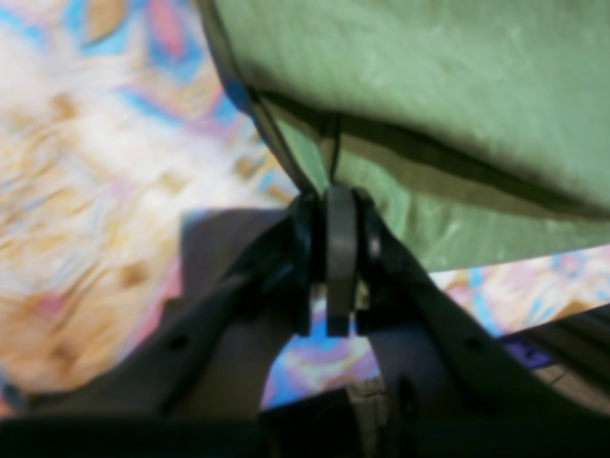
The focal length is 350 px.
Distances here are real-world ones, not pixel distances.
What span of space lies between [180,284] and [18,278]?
0.152 ft

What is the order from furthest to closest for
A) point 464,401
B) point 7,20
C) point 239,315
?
point 7,20 > point 239,315 > point 464,401

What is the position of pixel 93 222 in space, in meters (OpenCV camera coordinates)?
(-0.063, -0.002, 0.108)

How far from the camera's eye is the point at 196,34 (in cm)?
9.9

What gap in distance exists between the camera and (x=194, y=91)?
10.2cm

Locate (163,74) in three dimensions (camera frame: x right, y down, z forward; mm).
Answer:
(-39, -44, 101)

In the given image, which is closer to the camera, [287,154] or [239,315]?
[239,315]

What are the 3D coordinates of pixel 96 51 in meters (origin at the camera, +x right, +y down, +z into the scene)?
(-0.056, -0.048, 0.098)

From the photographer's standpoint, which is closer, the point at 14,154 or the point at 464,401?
the point at 464,401

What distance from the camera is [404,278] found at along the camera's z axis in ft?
0.26

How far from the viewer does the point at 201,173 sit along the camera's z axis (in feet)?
0.35

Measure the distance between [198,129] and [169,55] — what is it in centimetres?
2.1

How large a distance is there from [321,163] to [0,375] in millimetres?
122

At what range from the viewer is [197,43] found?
100 mm

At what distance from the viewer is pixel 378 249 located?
0.09 meters

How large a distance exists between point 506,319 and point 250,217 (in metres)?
0.10

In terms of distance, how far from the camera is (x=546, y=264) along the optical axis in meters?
0.12

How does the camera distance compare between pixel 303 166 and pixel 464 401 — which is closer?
pixel 464 401

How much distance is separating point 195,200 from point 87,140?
33mm

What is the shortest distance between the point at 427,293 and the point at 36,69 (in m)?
0.12

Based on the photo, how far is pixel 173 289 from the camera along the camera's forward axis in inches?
4.45

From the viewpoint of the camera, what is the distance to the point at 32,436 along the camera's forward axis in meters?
0.04

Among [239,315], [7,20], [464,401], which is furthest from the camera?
[7,20]
